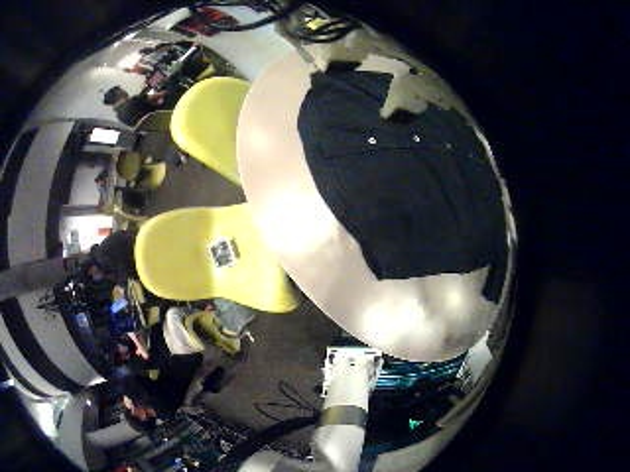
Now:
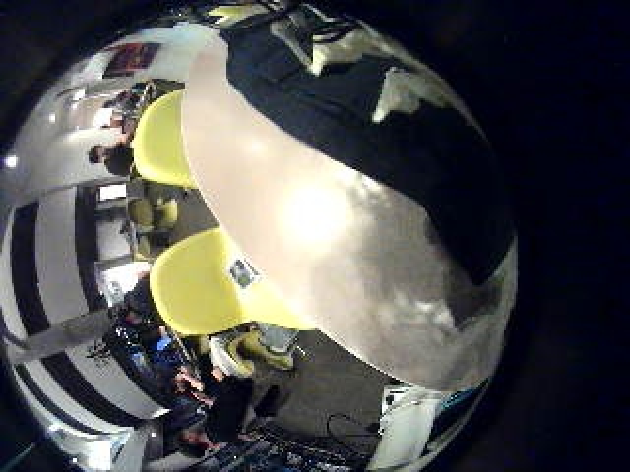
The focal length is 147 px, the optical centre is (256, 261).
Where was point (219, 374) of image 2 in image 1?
[171, 343]
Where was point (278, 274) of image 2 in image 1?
[285, 255]
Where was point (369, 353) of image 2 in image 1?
[323, 305]
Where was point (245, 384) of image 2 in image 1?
[195, 357]
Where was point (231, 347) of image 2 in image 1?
[187, 321]
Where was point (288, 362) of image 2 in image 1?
[236, 346]
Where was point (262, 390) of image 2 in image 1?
[210, 367]
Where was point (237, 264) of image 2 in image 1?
[221, 244]
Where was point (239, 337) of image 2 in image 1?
[195, 313]
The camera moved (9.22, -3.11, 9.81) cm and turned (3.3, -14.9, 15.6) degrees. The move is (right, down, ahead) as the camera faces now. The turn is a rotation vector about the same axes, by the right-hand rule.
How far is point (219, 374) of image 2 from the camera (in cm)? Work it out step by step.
Same point in image 1: (171, 343)
Lens distortion: too large to triangulate
Estimated depth ≈ 98.5 cm
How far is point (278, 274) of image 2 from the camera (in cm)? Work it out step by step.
Same point in image 1: (285, 255)
Lens distortion: small
Corrected for the turn = (285, 255) rotated by (-3.3, 14.9, -15.6) degrees = (325, 250)
Disparity in x = 325 − 278 = 47 px
Pixels from centre = 325 − 256 = 69 px
Depth = (focal length × move right − pixels from centre × move ahead) / disparity = (147 × 9.22 − 69 × 9.81) / 47 = (1355.34 − 676.89) / 47 = 678.45 / 47 = 14.4 cm
